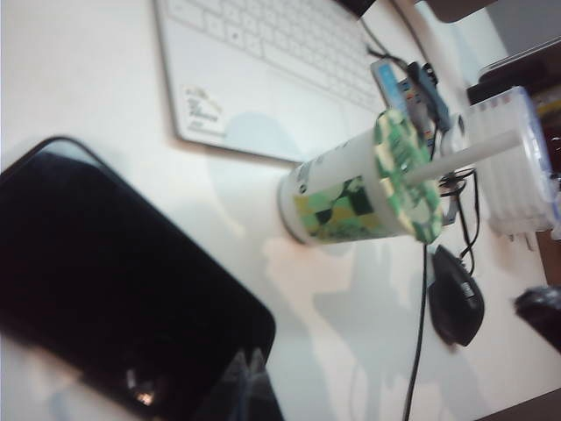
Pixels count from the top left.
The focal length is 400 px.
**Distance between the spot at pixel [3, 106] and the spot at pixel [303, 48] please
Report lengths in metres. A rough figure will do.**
About 0.26m apart.

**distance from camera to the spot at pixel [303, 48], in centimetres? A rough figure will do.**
I'd say 37cm.

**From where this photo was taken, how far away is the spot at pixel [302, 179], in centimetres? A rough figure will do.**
Depth: 28cm.

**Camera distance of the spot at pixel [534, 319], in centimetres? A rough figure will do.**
About 16cm.

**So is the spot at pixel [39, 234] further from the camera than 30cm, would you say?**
No.

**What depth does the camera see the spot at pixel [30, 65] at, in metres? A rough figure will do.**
Estimated at 0.18m.

